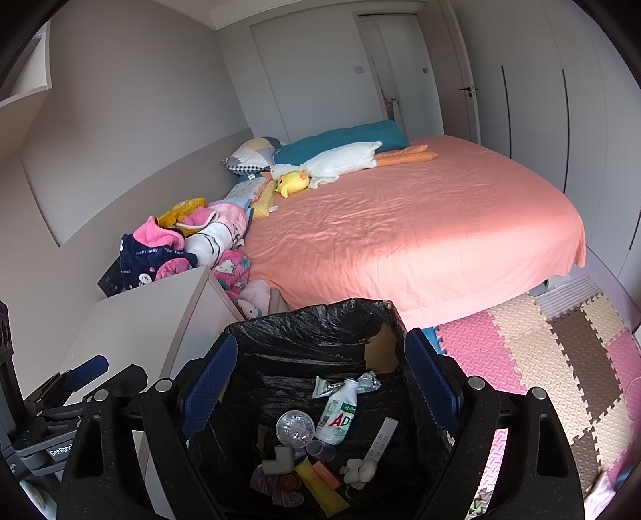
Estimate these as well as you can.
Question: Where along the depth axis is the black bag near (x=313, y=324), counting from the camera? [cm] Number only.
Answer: 41.3

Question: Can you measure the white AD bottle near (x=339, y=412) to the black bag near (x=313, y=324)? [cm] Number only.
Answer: 18.4

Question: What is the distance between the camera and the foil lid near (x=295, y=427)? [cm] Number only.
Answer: 41.5

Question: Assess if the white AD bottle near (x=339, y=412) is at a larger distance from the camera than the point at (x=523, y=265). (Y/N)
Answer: N

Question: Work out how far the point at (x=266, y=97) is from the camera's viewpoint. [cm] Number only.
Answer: 221.9

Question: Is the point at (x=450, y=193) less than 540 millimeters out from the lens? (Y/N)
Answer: N

